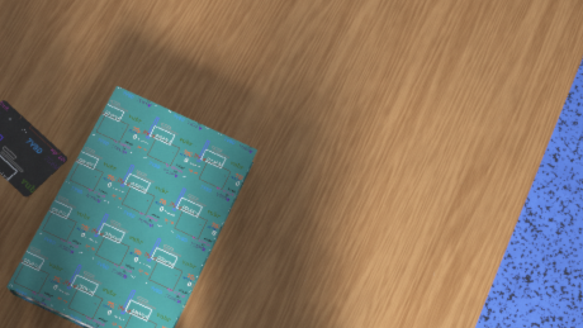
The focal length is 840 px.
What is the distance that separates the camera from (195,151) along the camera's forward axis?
754 mm

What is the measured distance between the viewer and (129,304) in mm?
698

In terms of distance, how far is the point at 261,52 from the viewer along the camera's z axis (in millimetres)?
837

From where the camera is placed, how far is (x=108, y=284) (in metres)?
0.701

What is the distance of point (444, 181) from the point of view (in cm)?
82.0

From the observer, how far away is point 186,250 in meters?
0.722

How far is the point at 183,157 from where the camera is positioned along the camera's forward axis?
75.1 centimetres

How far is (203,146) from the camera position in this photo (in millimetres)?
757

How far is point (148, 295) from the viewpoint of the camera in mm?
703
